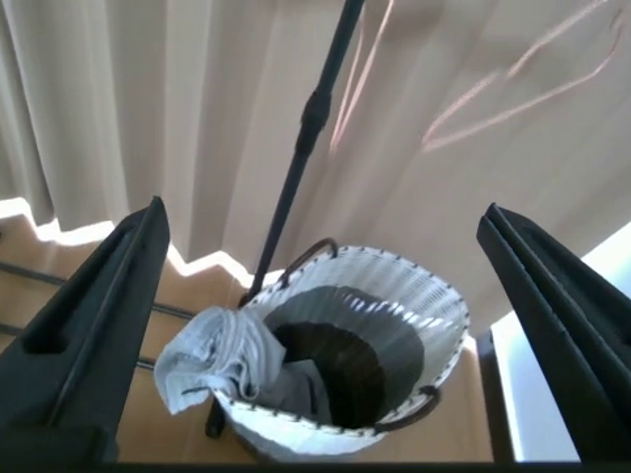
The nearer to the camera, of pixel 434,184 and pixel 581,414, is pixel 581,414.
The z-distance from the camera to pixel 203,174 is 1002 mm.
Pixel 42,288 has a depth from the camera of 1039 mm.
The distance of pixel 175,358 from pixel 253,231 is about 571 mm.
The distance between the camera and pixel 29,256 comes out to 1076 mm.
Between pixel 253,231 and pixel 175,358, the one closer to the camera is pixel 175,358.
The distance separating pixel 581,414 and pixel 434,184 is roughly 937 mm.
